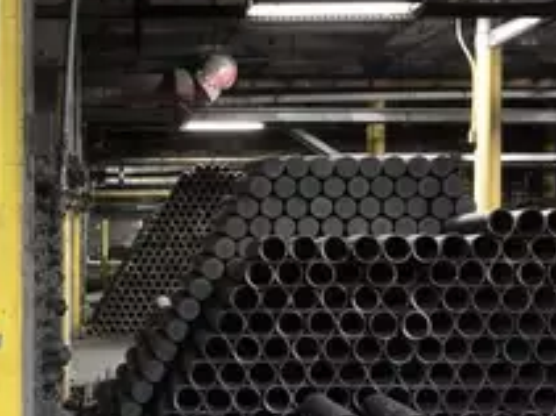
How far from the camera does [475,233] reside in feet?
24.7

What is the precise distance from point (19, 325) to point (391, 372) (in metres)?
3.72

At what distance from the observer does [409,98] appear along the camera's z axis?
15819 mm

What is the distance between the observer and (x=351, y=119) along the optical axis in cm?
1544

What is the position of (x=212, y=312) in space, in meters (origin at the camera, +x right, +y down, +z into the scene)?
(-0.47, 0.74, 7.53)

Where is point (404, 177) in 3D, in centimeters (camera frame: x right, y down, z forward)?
(104, -26, 937)

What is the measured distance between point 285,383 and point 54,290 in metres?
2.98

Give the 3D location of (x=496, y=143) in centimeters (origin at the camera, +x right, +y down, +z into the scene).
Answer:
(234, -71, 1233)

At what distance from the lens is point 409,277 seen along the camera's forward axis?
7.27 meters

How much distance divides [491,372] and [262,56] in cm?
714

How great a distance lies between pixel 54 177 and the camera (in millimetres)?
8086

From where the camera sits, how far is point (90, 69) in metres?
12.4

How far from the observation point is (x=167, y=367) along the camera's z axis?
7.65 meters

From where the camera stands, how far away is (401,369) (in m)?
7.13

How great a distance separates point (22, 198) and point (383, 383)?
3699mm

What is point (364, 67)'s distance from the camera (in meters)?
14.5
